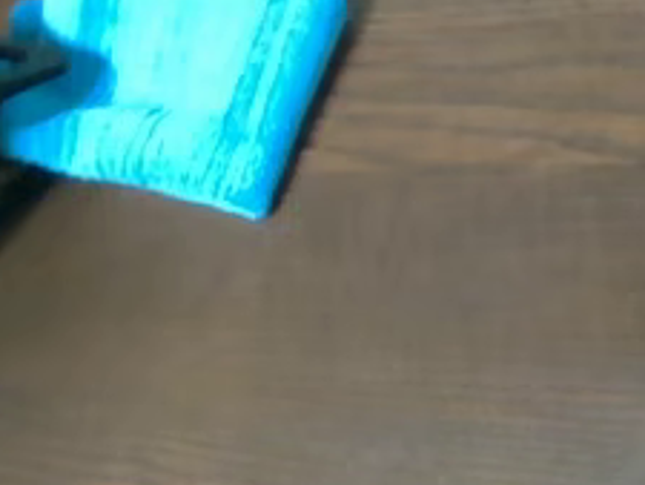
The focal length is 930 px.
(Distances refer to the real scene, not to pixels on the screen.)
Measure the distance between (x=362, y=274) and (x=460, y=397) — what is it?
0.236ft

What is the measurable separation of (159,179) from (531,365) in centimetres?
19.4

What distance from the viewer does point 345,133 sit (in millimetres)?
429

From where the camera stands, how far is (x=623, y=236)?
0.350 metres

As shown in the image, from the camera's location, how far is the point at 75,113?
0.462 metres

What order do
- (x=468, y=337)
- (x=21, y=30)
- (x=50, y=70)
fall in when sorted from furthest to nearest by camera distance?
(x=21, y=30) > (x=50, y=70) > (x=468, y=337)

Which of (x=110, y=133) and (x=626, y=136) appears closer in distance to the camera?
(x=626, y=136)

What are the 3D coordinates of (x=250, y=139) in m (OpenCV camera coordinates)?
(-0.030, -0.044, 0.422)

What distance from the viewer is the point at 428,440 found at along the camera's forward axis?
34.0 centimetres

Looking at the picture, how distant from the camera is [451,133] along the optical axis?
0.406 m

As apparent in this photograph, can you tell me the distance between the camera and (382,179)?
408 mm

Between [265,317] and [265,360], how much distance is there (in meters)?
0.020

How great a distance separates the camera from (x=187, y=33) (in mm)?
450

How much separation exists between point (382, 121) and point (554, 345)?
0.138 meters

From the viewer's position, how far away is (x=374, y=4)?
0.461m

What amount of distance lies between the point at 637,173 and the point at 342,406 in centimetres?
14.8

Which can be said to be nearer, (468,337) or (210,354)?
(468,337)

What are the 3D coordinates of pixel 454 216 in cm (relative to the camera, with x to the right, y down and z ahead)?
(5.5, -1.0, 38.5)

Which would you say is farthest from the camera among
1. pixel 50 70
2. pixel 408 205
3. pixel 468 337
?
pixel 50 70

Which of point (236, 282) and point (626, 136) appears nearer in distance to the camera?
point (626, 136)

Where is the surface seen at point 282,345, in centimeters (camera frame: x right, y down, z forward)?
(-1.6, 4.3, 38.6)

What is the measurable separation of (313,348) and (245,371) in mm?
31

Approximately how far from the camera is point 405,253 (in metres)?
0.385
